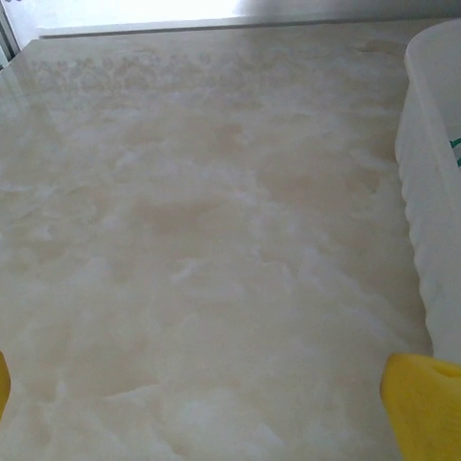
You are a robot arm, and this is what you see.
sideways move to the white tray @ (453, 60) (cm; positive means right) ... 14
required vertical gripper shift to the white tray, wrist frame (cm; use signs: + is up) ... 7
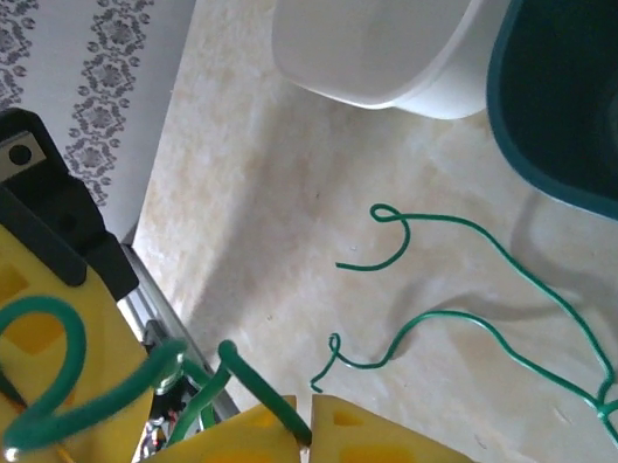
sideways move to the teal bin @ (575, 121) (cm; use signs: + is right) ... 11
required vertical gripper shift to the teal bin, wrist frame (cm; use signs: + is up) ... 4
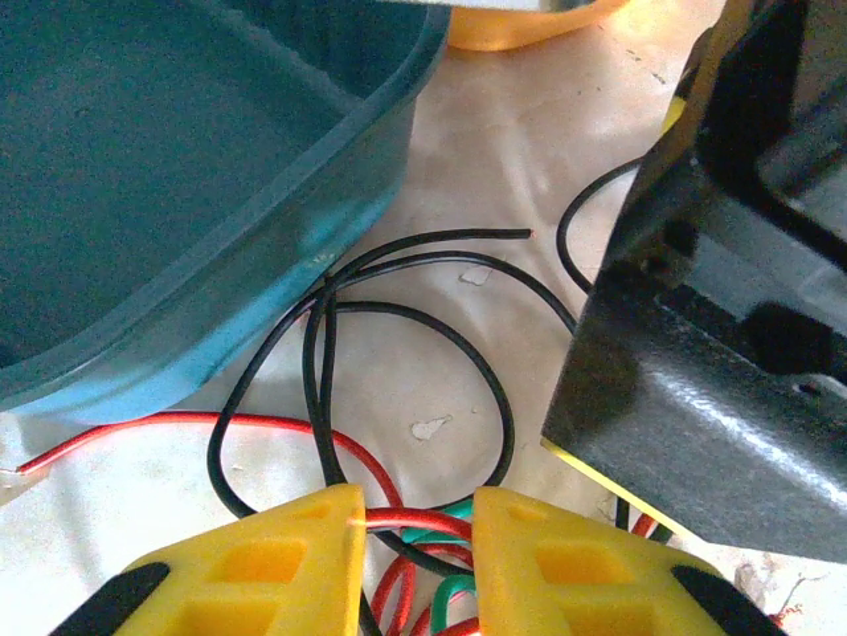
sideways move to the deep teal plastic tray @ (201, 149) (cm; use signs: + is right) ... -8
required vertical gripper shift to the deep teal plastic tray, wrist frame (cm; count up as positive) ... 5
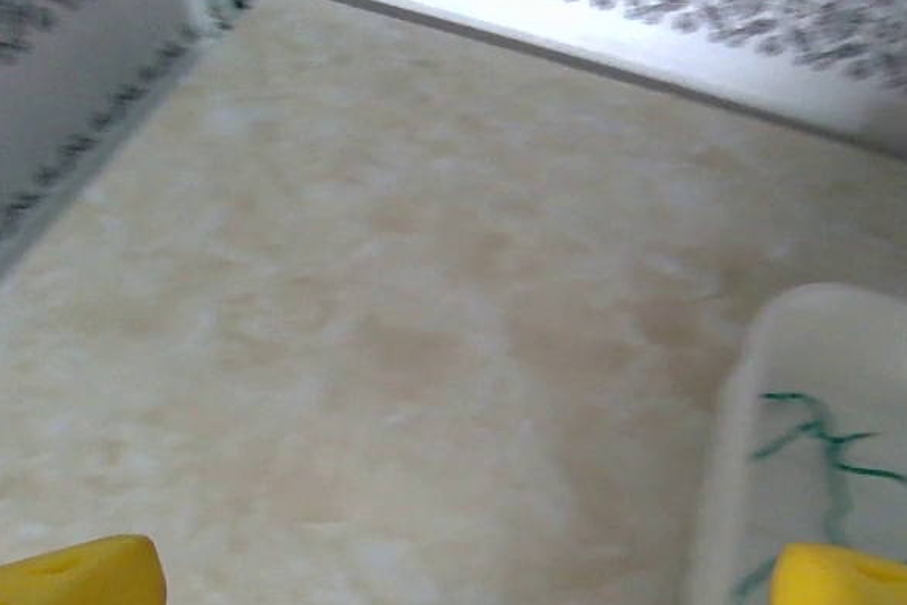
sideways move to the white tray @ (884, 360) (cm; count right as positive) ... 21
